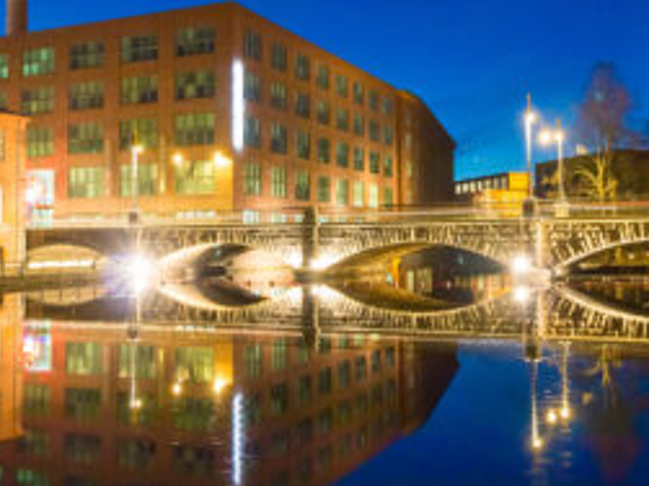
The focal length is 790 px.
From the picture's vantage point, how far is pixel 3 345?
22262 mm

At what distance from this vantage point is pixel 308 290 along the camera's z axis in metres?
50.0

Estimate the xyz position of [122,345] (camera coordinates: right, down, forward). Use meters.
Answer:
(-5.62, 2.84, 22.57)

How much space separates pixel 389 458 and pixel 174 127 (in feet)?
200

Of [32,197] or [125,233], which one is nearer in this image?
[125,233]

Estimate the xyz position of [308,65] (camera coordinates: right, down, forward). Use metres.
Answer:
(-1.48, -17.63, 78.55)

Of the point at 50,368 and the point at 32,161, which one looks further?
the point at 32,161

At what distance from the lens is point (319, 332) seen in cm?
2610

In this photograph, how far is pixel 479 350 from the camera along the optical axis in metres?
21.6

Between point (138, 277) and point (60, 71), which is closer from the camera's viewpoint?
point (138, 277)

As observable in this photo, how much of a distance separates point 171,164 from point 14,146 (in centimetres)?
1458

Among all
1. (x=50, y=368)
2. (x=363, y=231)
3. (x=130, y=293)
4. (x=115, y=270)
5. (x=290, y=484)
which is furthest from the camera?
(x=115, y=270)

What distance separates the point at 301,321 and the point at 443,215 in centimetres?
2439

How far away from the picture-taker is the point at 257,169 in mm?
69187

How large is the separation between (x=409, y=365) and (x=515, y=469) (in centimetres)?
911

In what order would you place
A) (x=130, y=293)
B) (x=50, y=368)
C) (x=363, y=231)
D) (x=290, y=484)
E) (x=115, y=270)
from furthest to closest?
(x=115, y=270) → (x=363, y=231) → (x=130, y=293) → (x=50, y=368) → (x=290, y=484)

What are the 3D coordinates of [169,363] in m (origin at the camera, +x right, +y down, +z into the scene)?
(-3.67, 2.84, 19.13)

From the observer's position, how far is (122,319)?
3049 cm

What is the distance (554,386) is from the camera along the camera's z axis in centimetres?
1563

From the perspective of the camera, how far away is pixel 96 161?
7273 centimetres

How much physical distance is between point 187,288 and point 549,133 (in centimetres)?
2680

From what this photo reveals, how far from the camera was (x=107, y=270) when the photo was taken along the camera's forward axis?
68.2 meters

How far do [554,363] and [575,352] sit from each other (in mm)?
1973
